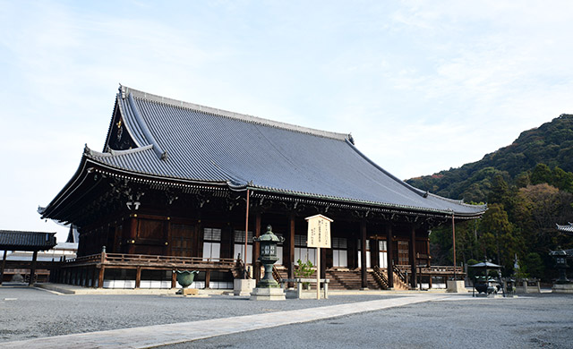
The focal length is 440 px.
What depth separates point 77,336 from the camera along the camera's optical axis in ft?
21.0

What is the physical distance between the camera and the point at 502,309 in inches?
514

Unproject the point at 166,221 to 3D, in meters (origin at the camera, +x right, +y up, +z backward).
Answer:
(-5.96, -2.34, -22.14)

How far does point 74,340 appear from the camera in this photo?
6066mm

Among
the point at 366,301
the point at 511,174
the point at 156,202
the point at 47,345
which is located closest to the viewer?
the point at 47,345

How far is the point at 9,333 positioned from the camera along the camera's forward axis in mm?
6746

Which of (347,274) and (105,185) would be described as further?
(347,274)

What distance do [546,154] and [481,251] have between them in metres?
24.1

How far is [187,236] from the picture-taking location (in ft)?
74.8

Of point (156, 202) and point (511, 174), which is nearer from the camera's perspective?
point (156, 202)

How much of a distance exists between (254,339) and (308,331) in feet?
4.33

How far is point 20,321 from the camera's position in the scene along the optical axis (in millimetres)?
8156

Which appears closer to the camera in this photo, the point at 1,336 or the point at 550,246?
the point at 1,336

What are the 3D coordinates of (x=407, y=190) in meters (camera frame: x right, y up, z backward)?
(8.87, -1.15, -32.47)

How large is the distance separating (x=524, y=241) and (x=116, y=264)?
44.5 m

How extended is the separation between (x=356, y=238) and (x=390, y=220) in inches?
102

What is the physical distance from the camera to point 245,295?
19.0 m

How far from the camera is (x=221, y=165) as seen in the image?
80.7 ft

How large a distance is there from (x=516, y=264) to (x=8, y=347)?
42652 mm

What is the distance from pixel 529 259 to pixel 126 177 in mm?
43606

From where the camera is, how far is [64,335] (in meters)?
6.59

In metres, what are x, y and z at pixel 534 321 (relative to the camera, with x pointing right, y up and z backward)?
(5.34, -3.16, -9.54)

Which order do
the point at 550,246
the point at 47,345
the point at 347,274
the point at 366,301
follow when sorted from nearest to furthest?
the point at 47,345 → the point at 366,301 → the point at 347,274 → the point at 550,246
